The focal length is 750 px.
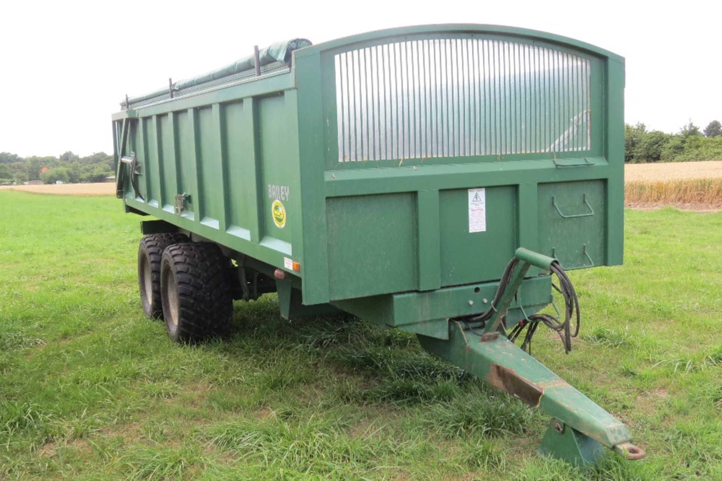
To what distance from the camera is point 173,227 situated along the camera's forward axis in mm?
7652

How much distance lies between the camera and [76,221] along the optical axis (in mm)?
19844

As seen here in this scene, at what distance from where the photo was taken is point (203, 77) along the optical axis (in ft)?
19.2

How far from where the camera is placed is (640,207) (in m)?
20.1

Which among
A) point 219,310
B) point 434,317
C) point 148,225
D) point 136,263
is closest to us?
point 434,317

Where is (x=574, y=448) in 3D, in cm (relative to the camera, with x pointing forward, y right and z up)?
(350, 100, -98)

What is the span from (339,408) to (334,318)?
88.0 inches

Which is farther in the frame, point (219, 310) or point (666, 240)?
point (666, 240)

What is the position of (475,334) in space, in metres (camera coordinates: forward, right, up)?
(4.27, 0.66, -0.54)

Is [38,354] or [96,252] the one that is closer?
[38,354]

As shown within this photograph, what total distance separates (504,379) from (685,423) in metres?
1.17

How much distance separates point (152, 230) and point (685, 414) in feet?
17.6

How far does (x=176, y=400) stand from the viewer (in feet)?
16.0

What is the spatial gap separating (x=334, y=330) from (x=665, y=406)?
2.80 meters

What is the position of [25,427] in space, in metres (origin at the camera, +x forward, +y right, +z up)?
(4.46, -2.01, -1.12)

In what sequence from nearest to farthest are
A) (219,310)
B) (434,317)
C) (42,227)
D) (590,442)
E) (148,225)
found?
(590,442) < (434,317) < (219,310) < (148,225) < (42,227)

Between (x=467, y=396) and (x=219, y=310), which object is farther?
(x=219, y=310)

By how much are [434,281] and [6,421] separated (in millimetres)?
2701

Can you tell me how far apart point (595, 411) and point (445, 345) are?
112 cm

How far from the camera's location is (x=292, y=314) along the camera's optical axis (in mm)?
5035

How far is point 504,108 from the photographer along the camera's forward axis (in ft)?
14.2

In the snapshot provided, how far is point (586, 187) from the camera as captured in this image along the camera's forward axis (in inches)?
182

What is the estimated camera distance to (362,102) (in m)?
3.94
